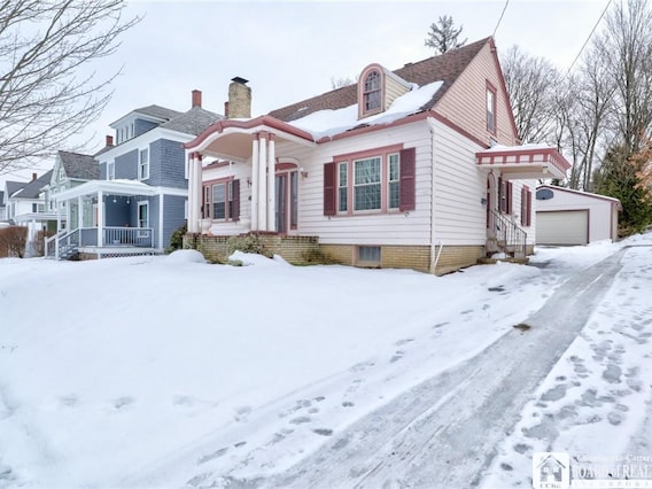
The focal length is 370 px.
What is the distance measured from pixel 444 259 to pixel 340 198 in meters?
3.30

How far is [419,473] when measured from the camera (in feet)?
7.40

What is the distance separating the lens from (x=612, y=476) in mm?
2211

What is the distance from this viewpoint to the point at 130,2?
5589 millimetres

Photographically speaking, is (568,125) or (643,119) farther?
(568,125)

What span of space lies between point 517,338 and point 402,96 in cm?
837

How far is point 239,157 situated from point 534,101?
81.1ft

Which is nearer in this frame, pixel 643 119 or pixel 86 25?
pixel 86 25

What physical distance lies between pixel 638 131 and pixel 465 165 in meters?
18.1

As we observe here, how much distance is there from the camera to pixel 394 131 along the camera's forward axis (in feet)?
31.0

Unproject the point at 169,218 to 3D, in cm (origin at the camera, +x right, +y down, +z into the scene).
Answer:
(-747, -123, 1716)

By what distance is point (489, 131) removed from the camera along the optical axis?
1280 cm

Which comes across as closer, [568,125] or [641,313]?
[641,313]

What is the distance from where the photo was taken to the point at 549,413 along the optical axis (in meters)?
2.87

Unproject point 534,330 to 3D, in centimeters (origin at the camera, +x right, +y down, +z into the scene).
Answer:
(270, 111, 486)

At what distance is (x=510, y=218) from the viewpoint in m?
13.6

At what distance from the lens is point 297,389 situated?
3.38 metres

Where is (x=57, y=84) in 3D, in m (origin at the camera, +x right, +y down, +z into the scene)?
(-4.11, -2.46, 5.47)

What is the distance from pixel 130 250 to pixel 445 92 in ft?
44.7

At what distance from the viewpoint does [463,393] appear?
328cm

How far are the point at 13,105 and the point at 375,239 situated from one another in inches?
303

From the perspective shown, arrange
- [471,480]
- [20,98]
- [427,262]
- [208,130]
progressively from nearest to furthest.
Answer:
1. [471,480]
2. [20,98]
3. [427,262]
4. [208,130]

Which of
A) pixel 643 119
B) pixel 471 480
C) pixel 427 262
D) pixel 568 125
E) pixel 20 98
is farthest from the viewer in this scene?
pixel 568 125
